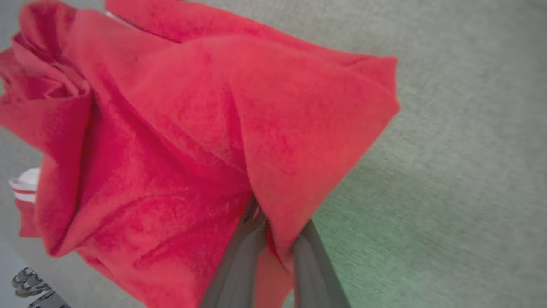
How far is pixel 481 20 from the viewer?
4.50 inches

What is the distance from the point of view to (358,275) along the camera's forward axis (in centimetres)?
11.2

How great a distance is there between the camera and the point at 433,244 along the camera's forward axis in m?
0.11

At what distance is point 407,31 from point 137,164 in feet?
0.57

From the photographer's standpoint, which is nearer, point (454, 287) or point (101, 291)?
point (454, 287)

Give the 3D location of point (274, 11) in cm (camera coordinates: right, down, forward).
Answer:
(0.2, -8.7, 12.8)

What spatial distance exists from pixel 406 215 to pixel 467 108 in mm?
66

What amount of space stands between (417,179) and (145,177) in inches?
5.93

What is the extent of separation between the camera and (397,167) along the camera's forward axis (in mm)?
111

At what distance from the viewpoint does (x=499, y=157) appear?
105 millimetres

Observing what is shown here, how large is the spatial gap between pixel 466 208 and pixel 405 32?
102mm

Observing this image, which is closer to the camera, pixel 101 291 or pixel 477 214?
pixel 477 214

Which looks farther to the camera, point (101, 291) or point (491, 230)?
point (101, 291)

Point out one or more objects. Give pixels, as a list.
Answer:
- crumpled red jersey [180,128]

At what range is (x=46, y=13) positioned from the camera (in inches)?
5.51

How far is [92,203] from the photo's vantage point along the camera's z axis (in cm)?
12.6

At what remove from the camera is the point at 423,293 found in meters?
0.11

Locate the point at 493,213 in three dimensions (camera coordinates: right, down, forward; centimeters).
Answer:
(11.5, 3.1, 10.4)
